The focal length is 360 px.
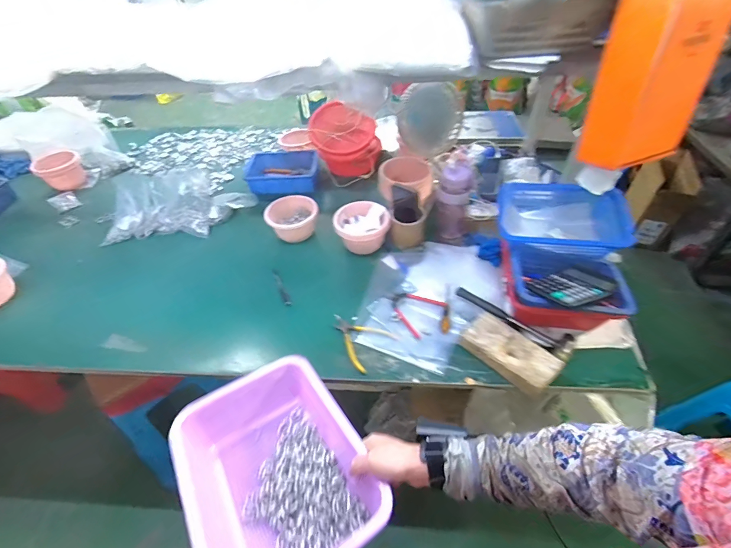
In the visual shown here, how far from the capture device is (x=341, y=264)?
1.016 metres

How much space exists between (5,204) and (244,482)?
145.5 centimetres

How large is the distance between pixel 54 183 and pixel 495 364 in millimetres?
1594

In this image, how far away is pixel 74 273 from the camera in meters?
1.075

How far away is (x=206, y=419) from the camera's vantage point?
0.579 meters

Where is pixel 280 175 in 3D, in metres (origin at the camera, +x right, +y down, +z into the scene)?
(-0.311, -0.360, 1.319)

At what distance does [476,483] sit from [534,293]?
433 mm

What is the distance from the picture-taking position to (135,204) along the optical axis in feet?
3.578

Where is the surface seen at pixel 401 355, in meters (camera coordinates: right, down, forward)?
(0.080, 0.181, 0.806)

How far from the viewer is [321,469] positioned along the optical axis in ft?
1.758

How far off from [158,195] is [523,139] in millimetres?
1226

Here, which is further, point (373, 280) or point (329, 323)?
point (373, 280)

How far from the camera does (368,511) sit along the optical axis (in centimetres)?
48.9

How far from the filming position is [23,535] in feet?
3.957

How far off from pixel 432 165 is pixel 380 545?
4.461ft

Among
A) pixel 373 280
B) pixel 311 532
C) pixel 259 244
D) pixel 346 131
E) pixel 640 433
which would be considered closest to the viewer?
pixel 640 433

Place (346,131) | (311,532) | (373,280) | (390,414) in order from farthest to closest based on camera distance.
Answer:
(390,414) → (346,131) → (373,280) → (311,532)

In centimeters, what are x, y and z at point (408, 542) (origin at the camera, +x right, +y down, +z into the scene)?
(15.3, 95.2, 128.1)

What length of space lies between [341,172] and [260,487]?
1042 millimetres

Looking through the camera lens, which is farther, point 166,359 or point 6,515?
point 6,515

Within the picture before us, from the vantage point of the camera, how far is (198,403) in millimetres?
581

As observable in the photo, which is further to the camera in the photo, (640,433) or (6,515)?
(6,515)

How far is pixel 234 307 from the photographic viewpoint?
959 mm
